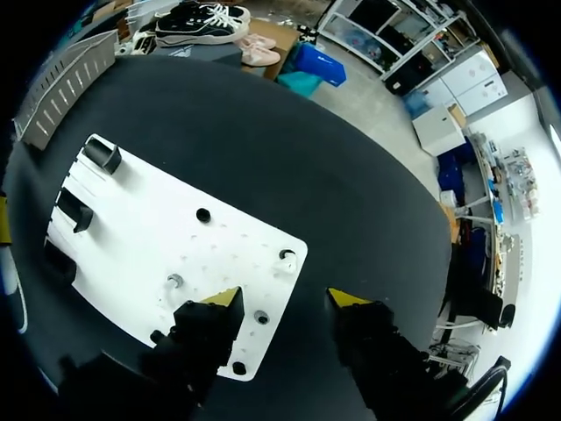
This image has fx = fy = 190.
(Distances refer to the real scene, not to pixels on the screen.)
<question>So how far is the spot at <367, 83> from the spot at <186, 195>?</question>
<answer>99.4 inches</answer>
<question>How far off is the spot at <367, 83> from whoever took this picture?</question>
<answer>65.5 inches</answer>
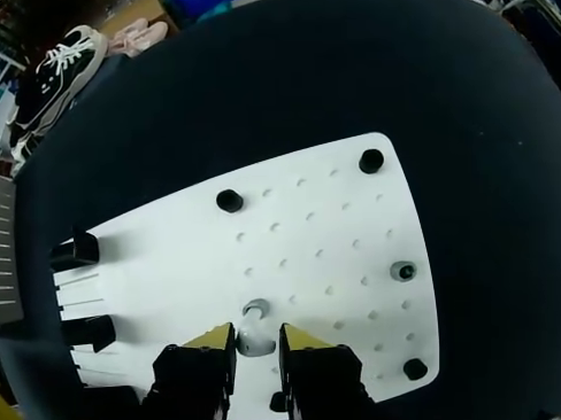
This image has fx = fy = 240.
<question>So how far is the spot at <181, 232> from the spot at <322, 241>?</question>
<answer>3.3 inches</answer>
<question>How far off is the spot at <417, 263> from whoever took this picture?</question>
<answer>4.6 inches</answer>
